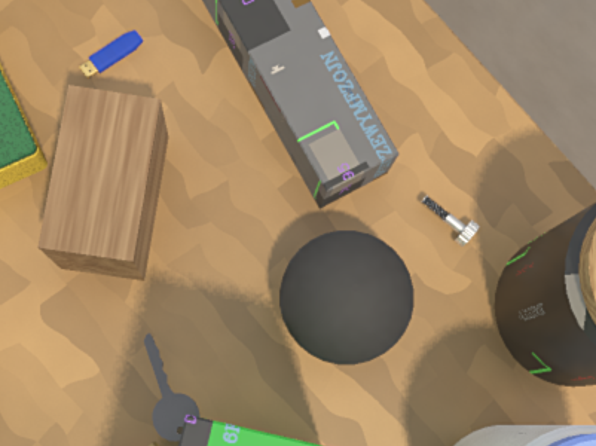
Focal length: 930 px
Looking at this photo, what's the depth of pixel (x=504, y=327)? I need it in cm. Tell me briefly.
The depth is 48.0 centimeters.

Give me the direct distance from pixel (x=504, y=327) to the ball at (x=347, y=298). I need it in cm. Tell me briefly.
It's about 10.1 centimeters.

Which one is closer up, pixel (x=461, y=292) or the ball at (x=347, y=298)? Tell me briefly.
I'd say the ball at (x=347, y=298).

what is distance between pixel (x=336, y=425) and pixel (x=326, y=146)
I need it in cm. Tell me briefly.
approx 14.4 centimeters

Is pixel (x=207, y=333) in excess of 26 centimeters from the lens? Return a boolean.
True

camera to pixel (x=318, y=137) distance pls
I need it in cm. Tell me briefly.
Roughly 47.1 centimeters from the viewpoint.

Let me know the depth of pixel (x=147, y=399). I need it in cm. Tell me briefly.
About 47.7 centimeters from the camera.

